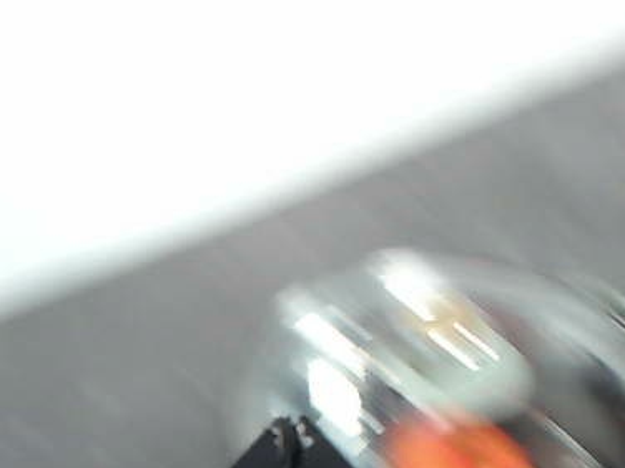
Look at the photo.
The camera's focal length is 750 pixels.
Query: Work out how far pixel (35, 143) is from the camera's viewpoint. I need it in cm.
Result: 75.6 centimeters
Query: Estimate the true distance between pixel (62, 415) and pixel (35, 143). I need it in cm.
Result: 27.6 centimeters
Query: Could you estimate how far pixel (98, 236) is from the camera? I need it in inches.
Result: 32.7 inches
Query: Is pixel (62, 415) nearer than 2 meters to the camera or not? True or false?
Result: true
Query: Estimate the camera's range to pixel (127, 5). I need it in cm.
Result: 74.9 centimeters
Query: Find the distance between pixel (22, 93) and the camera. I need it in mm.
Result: 731 millimeters
